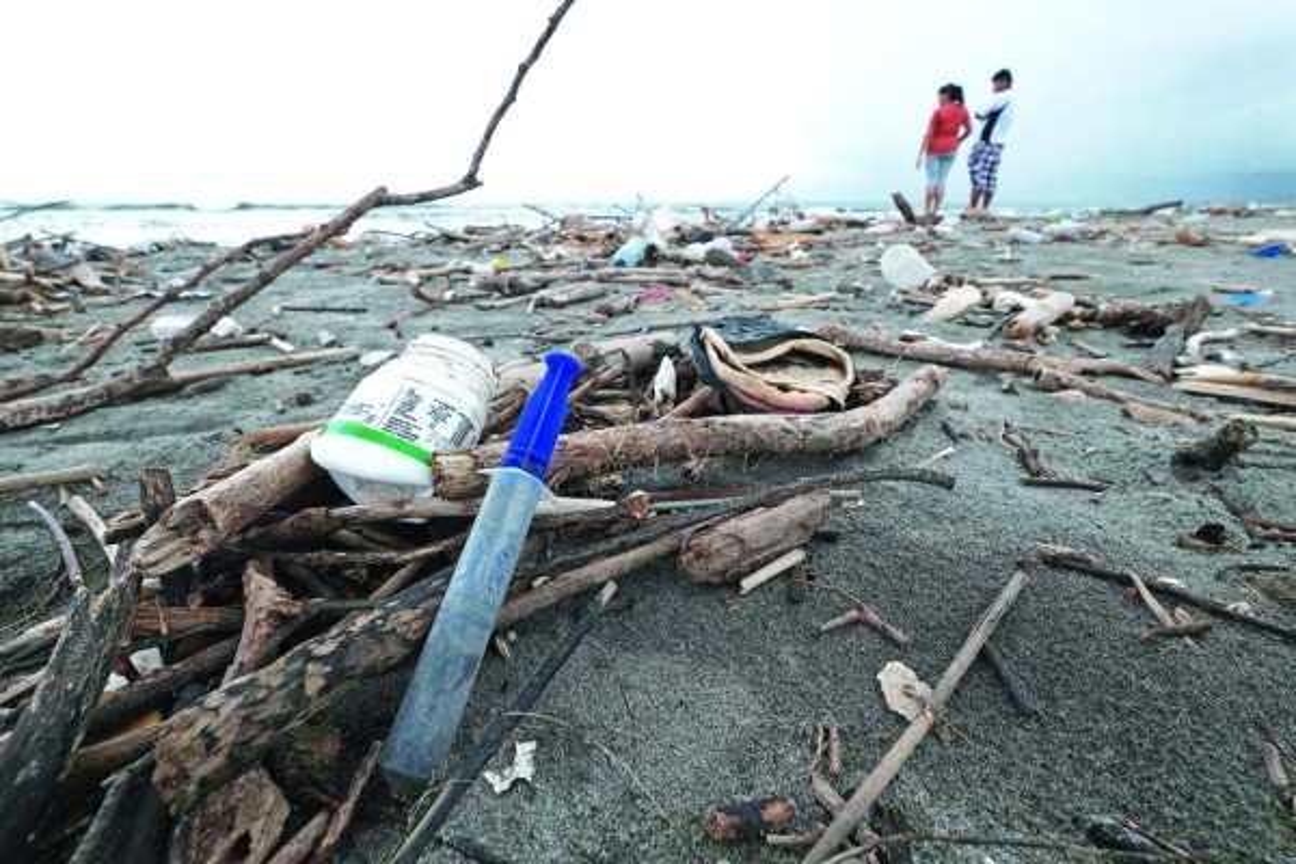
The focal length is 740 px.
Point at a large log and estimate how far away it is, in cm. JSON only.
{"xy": [700, 439], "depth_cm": 42.5}
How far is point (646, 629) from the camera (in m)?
0.361
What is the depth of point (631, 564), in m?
0.367
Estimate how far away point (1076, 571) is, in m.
0.392
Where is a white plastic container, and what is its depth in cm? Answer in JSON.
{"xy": [407, 420], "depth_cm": 35.7}
